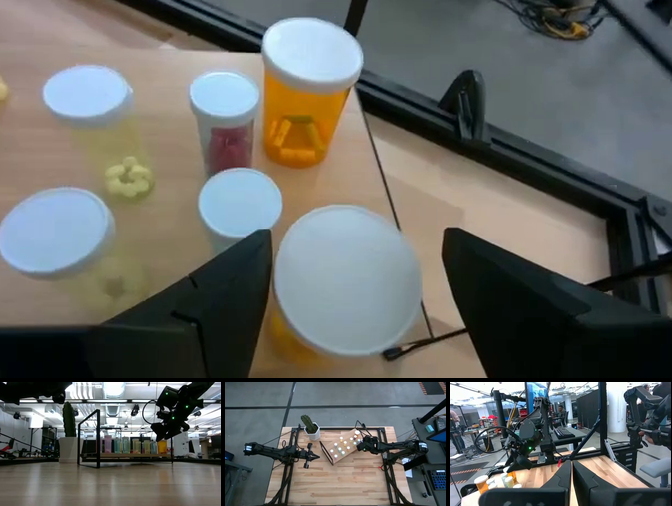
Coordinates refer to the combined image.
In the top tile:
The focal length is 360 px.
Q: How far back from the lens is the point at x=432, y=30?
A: 204.1 cm.
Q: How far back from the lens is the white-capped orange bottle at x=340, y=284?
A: 10.2 cm.
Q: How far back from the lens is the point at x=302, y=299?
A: 9.7 cm.
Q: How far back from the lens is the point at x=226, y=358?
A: 7.0 cm.
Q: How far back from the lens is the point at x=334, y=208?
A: 11.5 cm.
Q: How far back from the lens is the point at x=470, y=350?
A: 21.0 cm.
